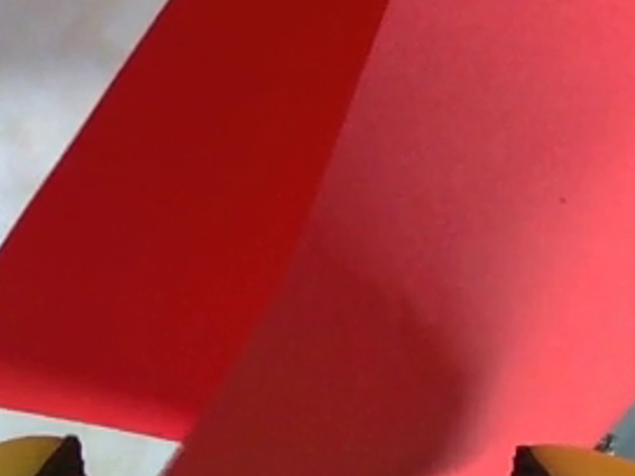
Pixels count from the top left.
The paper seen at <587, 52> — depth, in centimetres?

9.0 centimetres

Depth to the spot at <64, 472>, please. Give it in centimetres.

8.8 centimetres

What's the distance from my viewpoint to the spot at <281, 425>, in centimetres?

9.0 centimetres

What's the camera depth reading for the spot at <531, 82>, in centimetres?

8.8 centimetres

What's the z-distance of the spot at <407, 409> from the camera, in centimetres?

10.0 centimetres

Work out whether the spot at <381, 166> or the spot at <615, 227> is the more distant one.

the spot at <615, 227>

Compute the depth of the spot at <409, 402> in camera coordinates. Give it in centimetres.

10.0 centimetres

